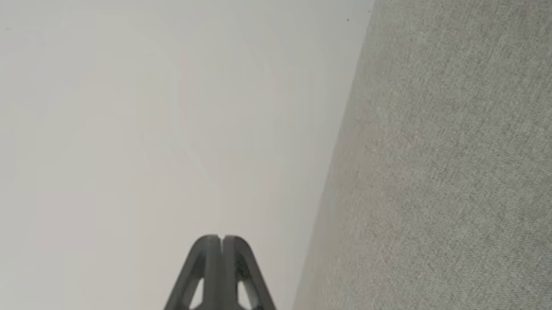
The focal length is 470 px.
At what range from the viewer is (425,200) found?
25.8cm

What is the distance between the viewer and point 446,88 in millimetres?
251

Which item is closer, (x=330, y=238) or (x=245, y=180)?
(x=330, y=238)

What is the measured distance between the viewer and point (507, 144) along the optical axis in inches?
8.04

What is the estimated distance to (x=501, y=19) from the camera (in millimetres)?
215

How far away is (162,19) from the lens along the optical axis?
0.534 metres

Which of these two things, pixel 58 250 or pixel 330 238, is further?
pixel 58 250

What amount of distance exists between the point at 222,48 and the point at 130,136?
15.7 centimetres

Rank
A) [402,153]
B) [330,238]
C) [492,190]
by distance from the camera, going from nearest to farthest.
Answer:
1. [492,190]
2. [402,153]
3. [330,238]

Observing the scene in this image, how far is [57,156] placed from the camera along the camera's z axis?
0.563 m

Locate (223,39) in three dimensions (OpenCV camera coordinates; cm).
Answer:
(-6.3, -13.8, 55.8)

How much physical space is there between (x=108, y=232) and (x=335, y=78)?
0.363 metres

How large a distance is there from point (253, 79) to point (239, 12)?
8.2 centimetres

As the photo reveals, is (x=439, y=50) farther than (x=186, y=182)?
No

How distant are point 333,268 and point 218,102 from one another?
0.283 metres

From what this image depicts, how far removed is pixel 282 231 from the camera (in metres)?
0.670

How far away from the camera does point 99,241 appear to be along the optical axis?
613 millimetres

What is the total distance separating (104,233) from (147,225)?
6.0 cm

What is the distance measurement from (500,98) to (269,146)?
421mm

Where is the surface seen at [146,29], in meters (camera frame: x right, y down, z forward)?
(-0.151, -0.146, 0.533)

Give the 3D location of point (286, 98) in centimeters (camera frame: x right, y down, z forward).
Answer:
(1.2, -7.1, 60.3)

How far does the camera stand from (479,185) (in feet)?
0.715

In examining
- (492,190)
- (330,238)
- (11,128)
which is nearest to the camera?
(492,190)
